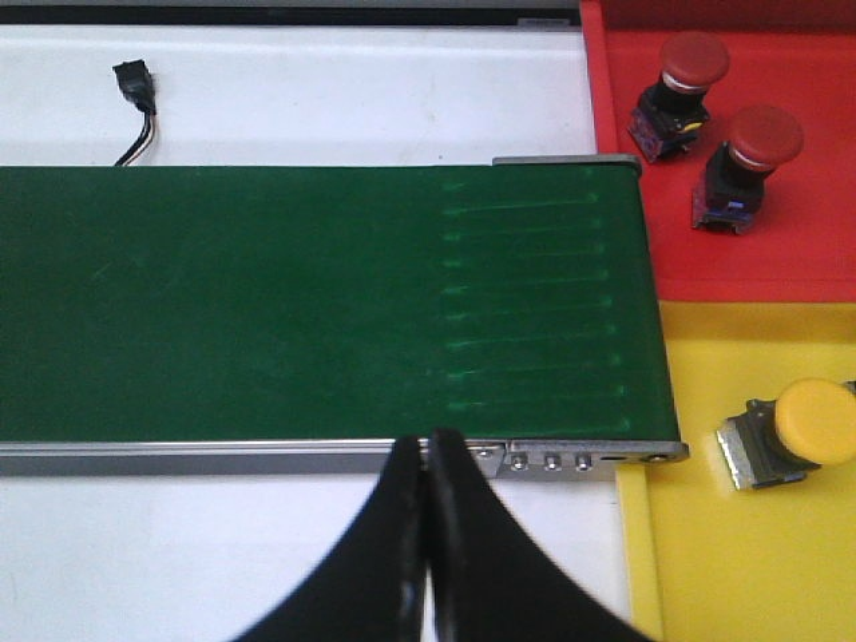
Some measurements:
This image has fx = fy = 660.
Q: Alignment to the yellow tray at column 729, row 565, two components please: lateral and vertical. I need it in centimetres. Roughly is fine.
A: right 15 cm and down 17 cm
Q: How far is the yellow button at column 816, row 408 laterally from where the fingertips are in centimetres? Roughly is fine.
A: right 17 cm
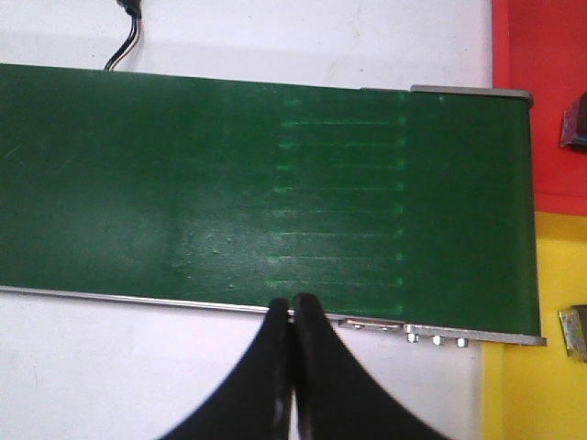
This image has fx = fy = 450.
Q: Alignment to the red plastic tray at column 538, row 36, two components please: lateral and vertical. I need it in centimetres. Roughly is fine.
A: right 20 cm and up 7 cm
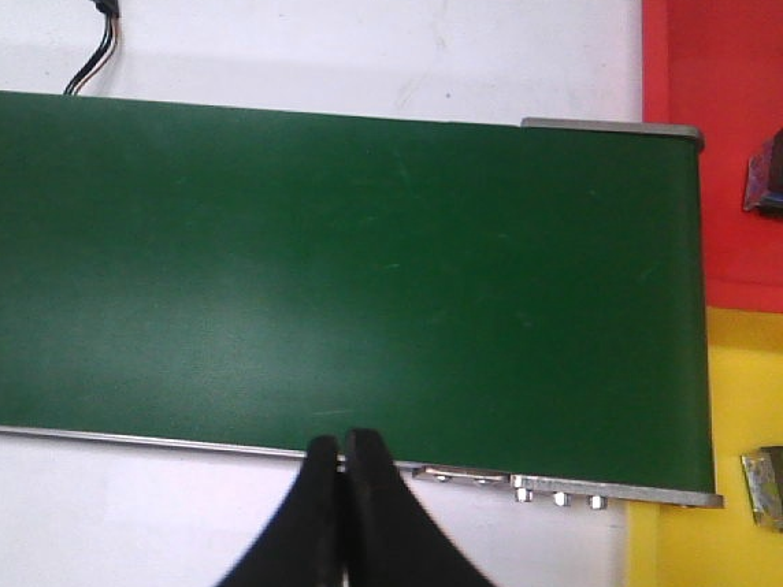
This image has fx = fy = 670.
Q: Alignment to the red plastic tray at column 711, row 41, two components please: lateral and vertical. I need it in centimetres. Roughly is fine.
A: right 20 cm and up 7 cm
